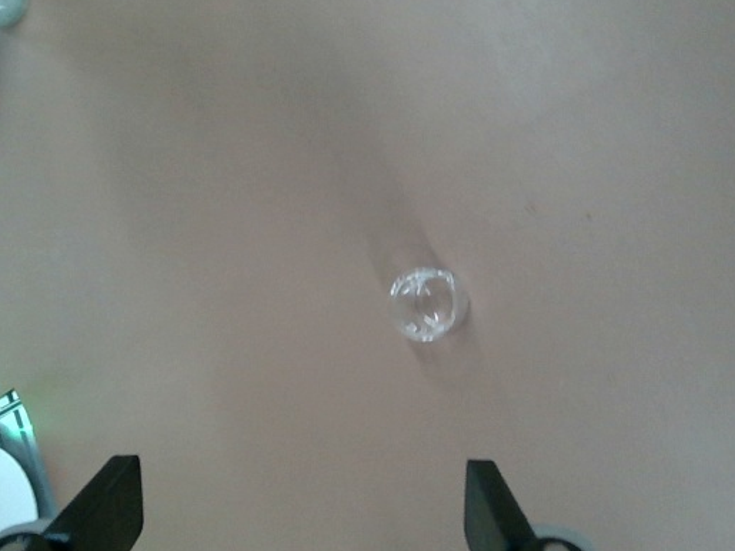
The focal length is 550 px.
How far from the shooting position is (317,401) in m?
0.466

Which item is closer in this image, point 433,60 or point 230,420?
point 433,60

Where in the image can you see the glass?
(428, 306)

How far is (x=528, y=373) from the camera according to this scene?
1.341 ft

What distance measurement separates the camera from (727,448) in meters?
0.367

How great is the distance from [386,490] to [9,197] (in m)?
0.509

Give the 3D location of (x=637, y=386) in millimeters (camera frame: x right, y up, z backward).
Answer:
(184, -76, -385)

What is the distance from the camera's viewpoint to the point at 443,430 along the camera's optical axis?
16.92 inches

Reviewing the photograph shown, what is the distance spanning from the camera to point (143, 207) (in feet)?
1.733

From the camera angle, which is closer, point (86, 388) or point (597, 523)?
point (597, 523)

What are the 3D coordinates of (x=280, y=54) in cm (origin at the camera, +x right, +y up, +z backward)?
(-7.7, 19.3, -47.8)

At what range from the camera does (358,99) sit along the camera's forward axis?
0.453 meters

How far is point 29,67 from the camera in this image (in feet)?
1.912

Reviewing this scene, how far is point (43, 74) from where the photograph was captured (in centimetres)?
57.5

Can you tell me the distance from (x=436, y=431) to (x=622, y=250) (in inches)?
7.51

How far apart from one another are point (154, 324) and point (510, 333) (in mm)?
329

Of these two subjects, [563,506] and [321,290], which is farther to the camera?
[321,290]

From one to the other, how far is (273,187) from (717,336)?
35.1 cm
